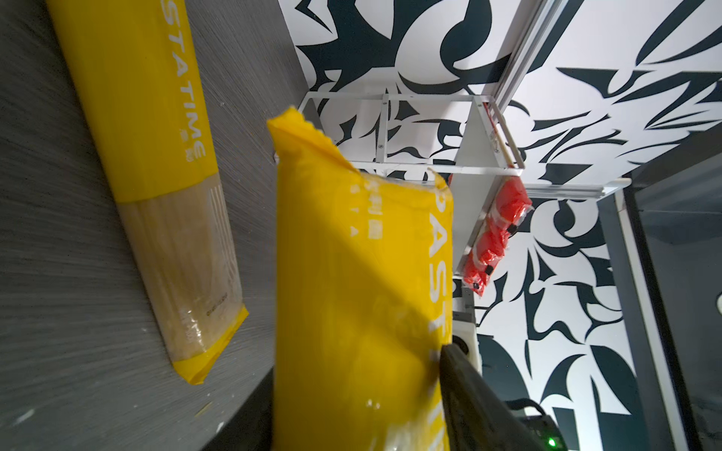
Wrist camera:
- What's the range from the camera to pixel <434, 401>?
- approx. 3.3 in
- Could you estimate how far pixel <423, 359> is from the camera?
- approx. 3.2 in
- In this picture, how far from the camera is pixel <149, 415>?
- approx. 7.4 in
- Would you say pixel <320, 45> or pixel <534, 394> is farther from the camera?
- pixel <534, 394>
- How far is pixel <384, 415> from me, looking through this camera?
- approx. 2.9 in
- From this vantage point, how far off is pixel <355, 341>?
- approx. 2.8 in
